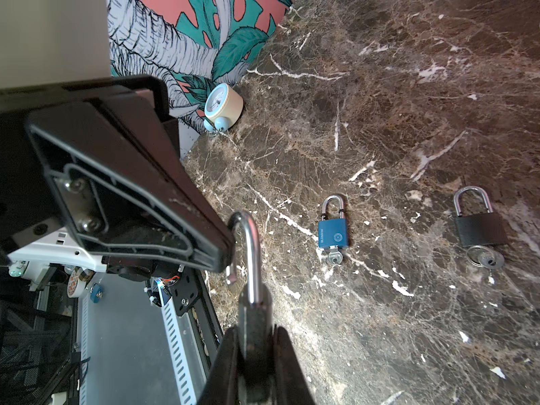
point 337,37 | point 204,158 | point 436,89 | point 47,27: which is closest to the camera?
point 47,27

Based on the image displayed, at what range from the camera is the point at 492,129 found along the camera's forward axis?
263 millimetres

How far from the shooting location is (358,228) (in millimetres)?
303

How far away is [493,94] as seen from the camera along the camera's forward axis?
273 mm

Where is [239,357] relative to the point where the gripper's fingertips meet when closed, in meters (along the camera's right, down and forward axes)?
(-0.002, -0.006, -0.021)

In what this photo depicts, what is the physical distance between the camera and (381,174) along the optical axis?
1.017 feet

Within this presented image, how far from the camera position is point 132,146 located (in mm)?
84

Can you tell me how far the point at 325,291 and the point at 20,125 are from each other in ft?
1.005

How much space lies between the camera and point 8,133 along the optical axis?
7.1 centimetres

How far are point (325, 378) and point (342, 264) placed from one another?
0.412 feet

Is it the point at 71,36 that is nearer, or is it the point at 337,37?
the point at 71,36

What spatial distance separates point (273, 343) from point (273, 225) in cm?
30.1

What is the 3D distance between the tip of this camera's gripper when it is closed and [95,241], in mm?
82

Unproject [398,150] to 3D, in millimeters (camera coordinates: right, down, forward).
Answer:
(164, -63, 309)

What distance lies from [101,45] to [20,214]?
7.6cm

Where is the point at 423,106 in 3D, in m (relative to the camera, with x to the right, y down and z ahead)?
(0.194, -0.115, 0.311)

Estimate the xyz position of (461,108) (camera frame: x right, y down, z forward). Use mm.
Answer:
(220, -102, 286)

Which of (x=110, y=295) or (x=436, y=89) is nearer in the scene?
(x=436, y=89)

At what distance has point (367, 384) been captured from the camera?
9.57 inches

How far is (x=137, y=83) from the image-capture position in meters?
0.121

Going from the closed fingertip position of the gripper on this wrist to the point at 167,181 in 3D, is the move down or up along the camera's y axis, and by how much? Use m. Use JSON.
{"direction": "up", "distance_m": 0.061}

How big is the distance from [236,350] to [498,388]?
25.6 centimetres

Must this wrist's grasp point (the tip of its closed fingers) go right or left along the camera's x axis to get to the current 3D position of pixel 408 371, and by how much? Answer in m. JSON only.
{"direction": "right", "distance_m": 0.144}

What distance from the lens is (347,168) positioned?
13.40 inches

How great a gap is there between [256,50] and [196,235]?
68.2 cm

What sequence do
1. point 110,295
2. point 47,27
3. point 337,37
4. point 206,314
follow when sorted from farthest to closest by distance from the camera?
point 110,295 > point 337,37 > point 206,314 > point 47,27
